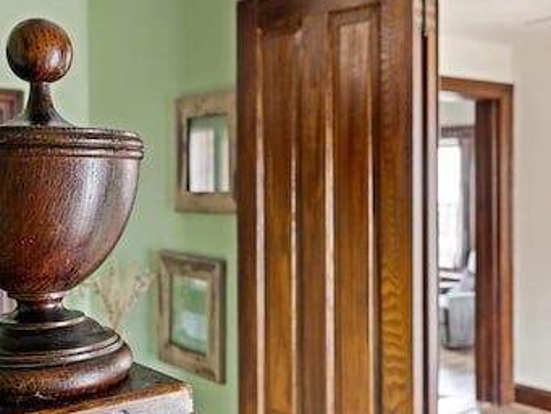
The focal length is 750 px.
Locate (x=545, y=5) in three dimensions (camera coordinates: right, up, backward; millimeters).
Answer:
(1513, 1129, -4231)

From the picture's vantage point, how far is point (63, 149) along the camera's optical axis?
1.48 ft

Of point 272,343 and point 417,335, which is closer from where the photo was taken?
point 417,335

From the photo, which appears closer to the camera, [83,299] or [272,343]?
[272,343]

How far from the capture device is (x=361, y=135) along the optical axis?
2.04 metres

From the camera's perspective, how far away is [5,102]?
131 inches

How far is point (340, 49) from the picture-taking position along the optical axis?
2093 millimetres

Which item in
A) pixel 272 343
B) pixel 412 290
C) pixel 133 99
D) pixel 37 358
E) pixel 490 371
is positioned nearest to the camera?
pixel 37 358

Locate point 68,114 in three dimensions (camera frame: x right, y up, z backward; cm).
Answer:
(-99, 44, -356)

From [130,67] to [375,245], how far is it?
1759 mm

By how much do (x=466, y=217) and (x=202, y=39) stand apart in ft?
21.8

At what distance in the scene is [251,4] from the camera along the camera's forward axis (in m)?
2.34

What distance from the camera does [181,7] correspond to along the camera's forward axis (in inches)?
118

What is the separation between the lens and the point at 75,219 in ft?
1.52

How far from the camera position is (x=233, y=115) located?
2.73 meters

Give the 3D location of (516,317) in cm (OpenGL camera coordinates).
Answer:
(178, -82, -558)

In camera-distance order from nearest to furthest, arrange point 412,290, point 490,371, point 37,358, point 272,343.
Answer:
point 37,358, point 412,290, point 272,343, point 490,371

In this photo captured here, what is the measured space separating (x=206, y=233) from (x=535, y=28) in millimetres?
3029

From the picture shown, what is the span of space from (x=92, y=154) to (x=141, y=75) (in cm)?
290

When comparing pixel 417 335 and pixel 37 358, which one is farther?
pixel 417 335

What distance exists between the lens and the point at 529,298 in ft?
18.1

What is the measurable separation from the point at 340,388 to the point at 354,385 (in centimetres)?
5

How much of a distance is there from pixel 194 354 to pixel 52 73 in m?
2.58
